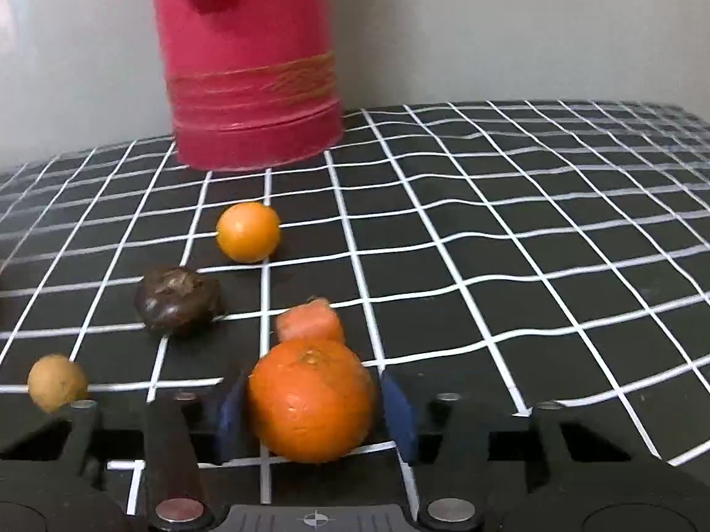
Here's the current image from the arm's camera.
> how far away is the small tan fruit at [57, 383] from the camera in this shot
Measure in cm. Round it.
16 centimetres
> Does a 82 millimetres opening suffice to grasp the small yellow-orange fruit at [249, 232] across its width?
yes
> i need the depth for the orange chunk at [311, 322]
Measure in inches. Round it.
7 inches
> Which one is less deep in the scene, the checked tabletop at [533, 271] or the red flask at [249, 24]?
the checked tabletop
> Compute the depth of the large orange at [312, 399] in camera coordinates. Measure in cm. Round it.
13 centimetres
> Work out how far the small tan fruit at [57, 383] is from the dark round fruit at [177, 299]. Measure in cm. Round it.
6 centimetres
